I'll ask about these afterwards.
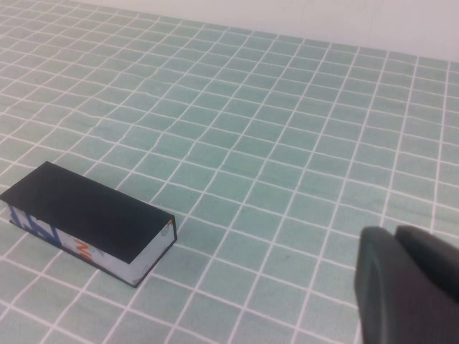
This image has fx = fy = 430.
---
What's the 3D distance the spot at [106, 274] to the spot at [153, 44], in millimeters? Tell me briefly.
About 478 mm, straight-line.
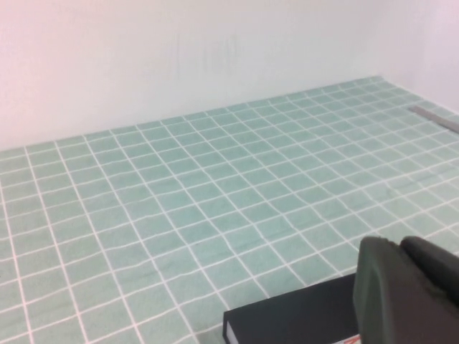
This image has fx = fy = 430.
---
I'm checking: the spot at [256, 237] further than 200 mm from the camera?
yes
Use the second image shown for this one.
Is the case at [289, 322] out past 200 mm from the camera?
yes
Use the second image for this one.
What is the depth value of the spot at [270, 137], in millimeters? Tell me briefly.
Roughly 735 mm from the viewpoint.
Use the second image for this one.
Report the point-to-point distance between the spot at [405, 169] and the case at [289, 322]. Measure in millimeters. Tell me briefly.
Just about 378 mm.
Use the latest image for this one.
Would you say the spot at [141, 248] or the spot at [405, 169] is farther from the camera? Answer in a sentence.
I'd go with the spot at [405, 169].
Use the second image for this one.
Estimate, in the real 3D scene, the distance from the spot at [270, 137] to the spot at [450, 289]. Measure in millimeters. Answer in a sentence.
My estimate is 656 mm.
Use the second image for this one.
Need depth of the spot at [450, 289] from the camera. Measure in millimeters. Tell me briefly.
Looks like 85 mm.
